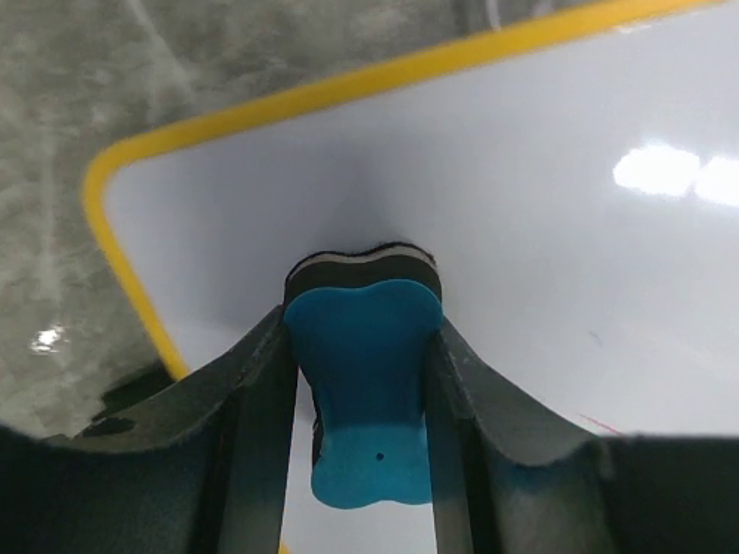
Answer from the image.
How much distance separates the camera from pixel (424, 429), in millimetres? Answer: 144mm or so.
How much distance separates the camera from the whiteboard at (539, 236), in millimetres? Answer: 138mm or so.
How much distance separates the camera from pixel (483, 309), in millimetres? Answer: 150mm or so.
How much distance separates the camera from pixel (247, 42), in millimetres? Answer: 182mm or so.
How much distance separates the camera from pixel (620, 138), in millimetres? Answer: 125mm or so.
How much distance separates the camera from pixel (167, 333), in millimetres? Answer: 170mm or so.
